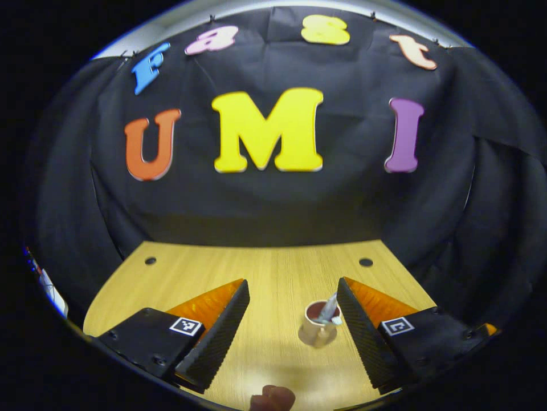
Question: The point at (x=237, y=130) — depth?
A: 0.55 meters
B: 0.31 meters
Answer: B

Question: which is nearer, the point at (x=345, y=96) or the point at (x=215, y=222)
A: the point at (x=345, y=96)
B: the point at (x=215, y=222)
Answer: A

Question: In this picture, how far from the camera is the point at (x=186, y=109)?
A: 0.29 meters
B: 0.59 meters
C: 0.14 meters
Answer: A

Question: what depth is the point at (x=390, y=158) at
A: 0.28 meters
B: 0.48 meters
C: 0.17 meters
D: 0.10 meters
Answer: A

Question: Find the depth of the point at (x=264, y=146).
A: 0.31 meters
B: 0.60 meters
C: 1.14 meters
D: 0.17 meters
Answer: A

